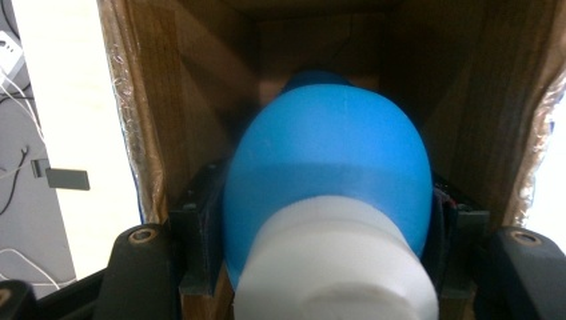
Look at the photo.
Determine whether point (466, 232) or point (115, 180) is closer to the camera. point (466, 232)
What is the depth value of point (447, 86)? 0.10 m
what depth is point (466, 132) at 0.09 m
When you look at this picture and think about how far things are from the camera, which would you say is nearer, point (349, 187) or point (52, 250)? point (349, 187)
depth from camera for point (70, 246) 0.31 m
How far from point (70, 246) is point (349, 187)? 0.36 m
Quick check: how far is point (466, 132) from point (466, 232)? 0.04 m
